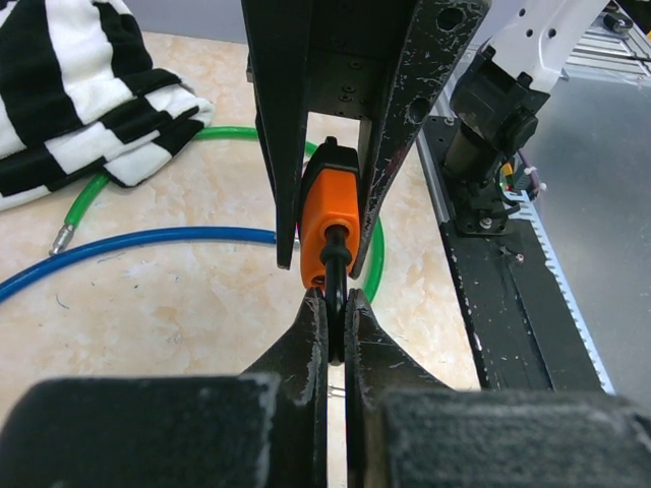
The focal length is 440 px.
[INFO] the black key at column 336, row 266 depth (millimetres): 144
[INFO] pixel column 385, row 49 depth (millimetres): 165
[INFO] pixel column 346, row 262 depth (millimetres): 148
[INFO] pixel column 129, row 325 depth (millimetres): 368
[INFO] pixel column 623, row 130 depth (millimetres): 676
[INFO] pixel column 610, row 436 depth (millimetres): 30
